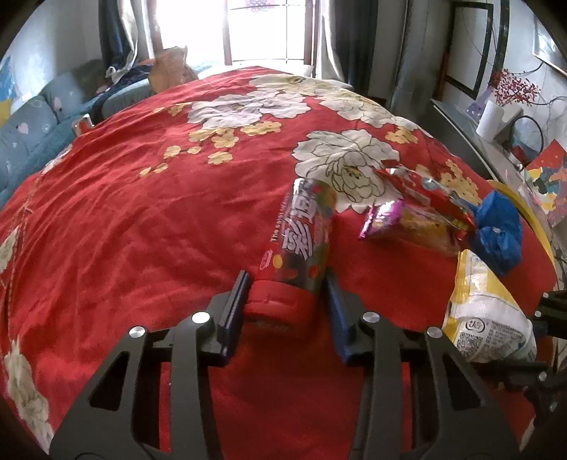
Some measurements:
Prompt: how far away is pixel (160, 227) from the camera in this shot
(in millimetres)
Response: 133 mm

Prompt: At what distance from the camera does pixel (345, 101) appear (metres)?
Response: 0.264 m

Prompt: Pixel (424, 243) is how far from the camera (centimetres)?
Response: 11.7 cm

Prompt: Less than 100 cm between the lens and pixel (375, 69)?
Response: no

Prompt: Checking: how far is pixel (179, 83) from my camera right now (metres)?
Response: 0.600 m

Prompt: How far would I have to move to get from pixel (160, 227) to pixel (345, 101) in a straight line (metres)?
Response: 0.279 m

